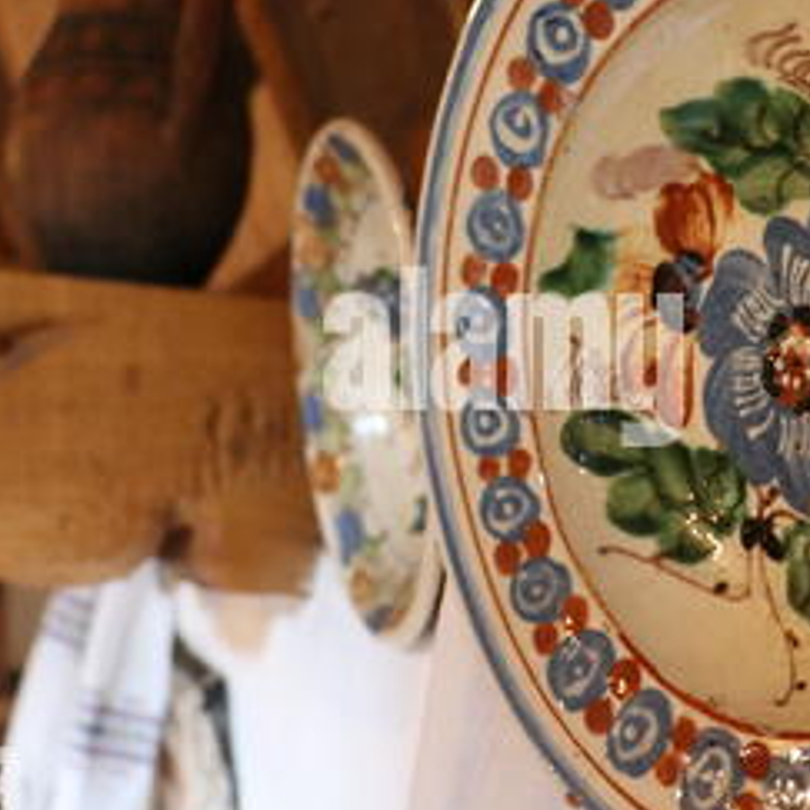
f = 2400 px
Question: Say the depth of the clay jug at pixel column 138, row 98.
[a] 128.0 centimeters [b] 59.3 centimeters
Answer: [a] 128.0 centimeters

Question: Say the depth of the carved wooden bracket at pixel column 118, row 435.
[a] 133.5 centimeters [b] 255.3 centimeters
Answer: [a] 133.5 centimeters

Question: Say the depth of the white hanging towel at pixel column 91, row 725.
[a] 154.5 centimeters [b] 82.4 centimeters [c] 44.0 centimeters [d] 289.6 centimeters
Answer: [a] 154.5 centimeters

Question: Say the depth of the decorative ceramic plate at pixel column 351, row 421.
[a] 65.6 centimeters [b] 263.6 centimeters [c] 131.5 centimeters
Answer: [c] 131.5 centimeters

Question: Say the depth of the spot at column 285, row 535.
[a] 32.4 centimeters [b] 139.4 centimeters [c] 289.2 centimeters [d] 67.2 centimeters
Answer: [b] 139.4 centimeters

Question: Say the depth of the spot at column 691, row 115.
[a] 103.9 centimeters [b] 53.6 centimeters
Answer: [a] 103.9 centimeters

